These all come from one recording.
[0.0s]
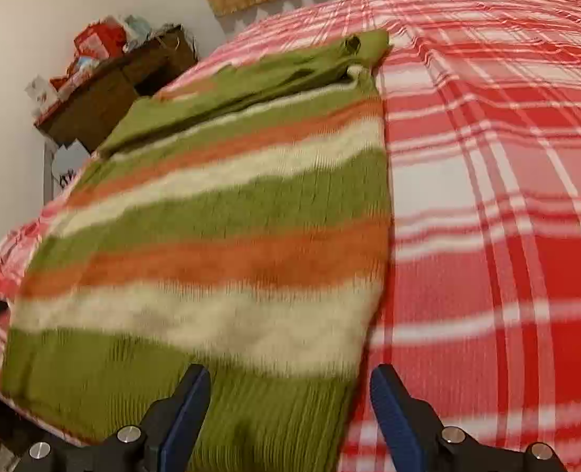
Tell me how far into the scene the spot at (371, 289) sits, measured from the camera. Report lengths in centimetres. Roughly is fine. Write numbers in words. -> Thirteen centimetres.
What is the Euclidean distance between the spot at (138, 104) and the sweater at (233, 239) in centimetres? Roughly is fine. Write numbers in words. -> Forty-two centimetres.
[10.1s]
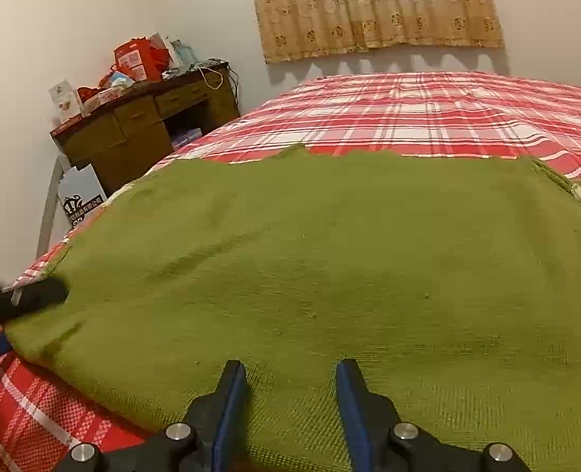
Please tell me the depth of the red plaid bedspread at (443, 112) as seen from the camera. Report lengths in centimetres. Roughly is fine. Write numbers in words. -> Forty-two centimetres.
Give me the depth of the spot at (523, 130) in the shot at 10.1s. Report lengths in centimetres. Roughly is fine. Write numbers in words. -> Thirty-one centimetres.
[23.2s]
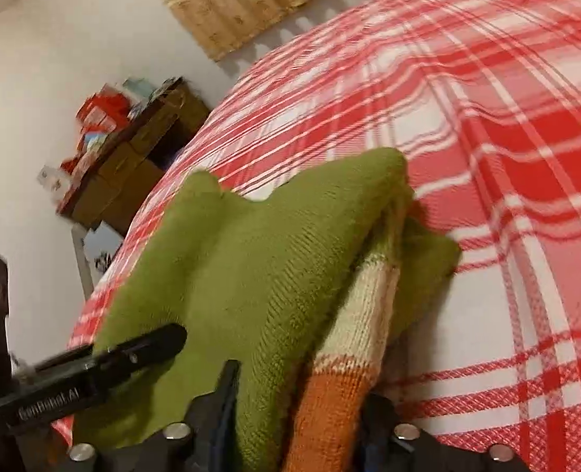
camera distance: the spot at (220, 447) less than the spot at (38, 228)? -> Yes.
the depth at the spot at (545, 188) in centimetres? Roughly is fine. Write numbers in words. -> Eleven centimetres.
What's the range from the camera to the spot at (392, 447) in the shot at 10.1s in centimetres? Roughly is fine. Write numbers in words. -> Six centimetres.
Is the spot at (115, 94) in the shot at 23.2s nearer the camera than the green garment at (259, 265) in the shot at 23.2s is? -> No.
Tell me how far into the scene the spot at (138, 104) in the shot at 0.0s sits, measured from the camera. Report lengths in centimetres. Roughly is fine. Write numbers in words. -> Forty-six centimetres.
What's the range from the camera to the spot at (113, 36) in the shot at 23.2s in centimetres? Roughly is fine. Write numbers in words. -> One hundred seventy-five centimetres.
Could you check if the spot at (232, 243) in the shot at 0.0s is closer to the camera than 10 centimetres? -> No.
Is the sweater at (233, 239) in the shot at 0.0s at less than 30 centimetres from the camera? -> Yes.
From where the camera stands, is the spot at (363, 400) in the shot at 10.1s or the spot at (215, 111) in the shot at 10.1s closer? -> The spot at (363, 400) in the shot at 10.1s.
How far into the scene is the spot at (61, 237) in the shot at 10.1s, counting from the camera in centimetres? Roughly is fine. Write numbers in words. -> One hundred forty-six centimetres.
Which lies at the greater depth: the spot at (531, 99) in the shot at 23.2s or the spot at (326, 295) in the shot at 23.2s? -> The spot at (531, 99) in the shot at 23.2s.
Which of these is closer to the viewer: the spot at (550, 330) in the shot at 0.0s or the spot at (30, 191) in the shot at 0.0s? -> The spot at (550, 330) in the shot at 0.0s.
